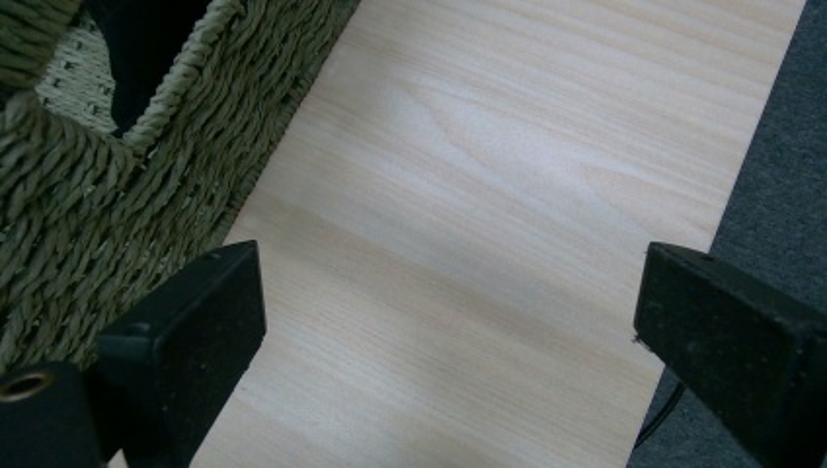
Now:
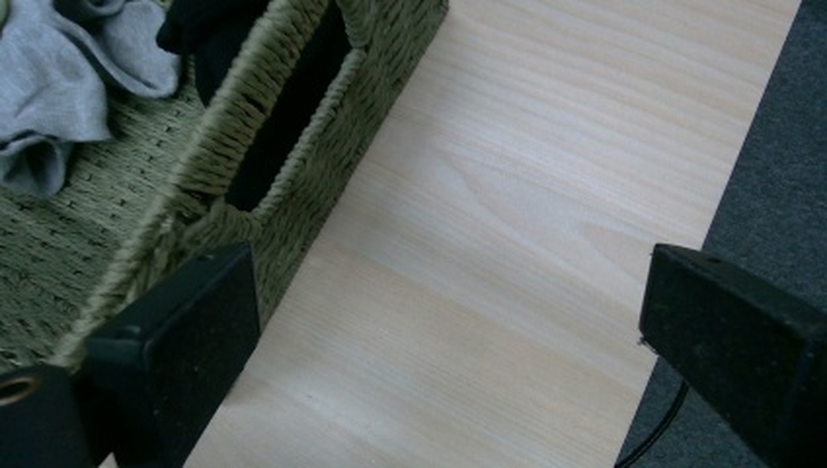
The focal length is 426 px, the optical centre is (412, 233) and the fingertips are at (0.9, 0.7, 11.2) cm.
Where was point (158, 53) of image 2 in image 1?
out of view
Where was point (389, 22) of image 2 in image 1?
out of view
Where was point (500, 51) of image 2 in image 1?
out of view
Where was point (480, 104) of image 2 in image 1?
[452, 23]
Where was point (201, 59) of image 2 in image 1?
out of view
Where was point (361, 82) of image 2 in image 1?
out of view
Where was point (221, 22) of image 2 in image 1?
out of view
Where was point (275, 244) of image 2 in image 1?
[174, 189]
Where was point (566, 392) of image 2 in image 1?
[564, 376]
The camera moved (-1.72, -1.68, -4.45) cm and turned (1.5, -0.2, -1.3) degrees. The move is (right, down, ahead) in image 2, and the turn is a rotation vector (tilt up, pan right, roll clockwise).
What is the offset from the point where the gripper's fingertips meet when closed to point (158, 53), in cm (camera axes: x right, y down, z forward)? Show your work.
Match in image 1: out of view, so can't triangulate
Depth by eye ~ 24.5 cm
Right of the camera ~ -14.8 cm
Down from the camera ~ -10.5 cm
Offset = (right, down, depth) - fingertips = (-14.8, -10.5, 24.5) - (0.9, 0.7, 11.2) = (-15.7, -11.2, 13.3) cm
Between the fingers? no
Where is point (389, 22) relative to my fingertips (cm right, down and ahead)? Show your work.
Match in image 1: out of view, so can't triangulate
Depth by eye ~ 18.2 cm
Right of the camera = (x - centre x) * depth / focal length = (389 - 412) * 18.2 / 426 = -1.0 cm
Down from the camera = (y - centre y) * depth / focal length = (22 - 233) * 18.2 / 426 = -9.0 cm
Offset = (right, down, depth) - fingertips = (-1.0, -9.0, 18.2) - (0.9, 0.7, 11.2) = (-1.9, -9.7, 7.0) cm
Between the fingers? no
